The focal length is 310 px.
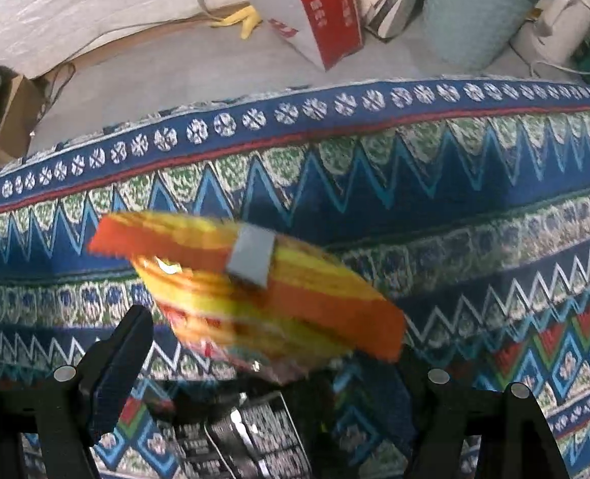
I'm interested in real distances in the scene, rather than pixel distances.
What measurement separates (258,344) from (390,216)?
9.1 centimetres

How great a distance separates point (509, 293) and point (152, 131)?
0.204 metres

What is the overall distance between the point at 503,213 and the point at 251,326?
0.139 metres

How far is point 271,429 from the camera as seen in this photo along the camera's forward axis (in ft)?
0.361

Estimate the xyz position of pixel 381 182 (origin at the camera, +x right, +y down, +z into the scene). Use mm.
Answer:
(40, -26, 139)

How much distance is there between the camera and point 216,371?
0.469ft

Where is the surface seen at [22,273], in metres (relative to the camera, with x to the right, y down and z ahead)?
(-0.173, 0.024, 0.144)

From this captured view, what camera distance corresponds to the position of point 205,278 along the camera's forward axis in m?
0.072

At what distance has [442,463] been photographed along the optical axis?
0.047 m

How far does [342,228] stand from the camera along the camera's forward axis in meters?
0.142

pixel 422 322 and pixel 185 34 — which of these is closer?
pixel 422 322

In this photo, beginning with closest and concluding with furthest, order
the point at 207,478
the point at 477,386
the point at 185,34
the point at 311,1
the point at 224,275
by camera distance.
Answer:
the point at 224,275 → the point at 207,478 → the point at 477,386 → the point at 311,1 → the point at 185,34

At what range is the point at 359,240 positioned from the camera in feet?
0.467

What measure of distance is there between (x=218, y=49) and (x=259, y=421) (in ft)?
2.294

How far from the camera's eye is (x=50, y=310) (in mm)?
144

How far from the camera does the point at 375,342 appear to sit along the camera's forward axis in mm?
72

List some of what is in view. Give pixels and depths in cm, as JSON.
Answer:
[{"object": "orange snack packet", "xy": [260, 294], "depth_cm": 7.3}, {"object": "table", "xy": [494, 218], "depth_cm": 13.7}]
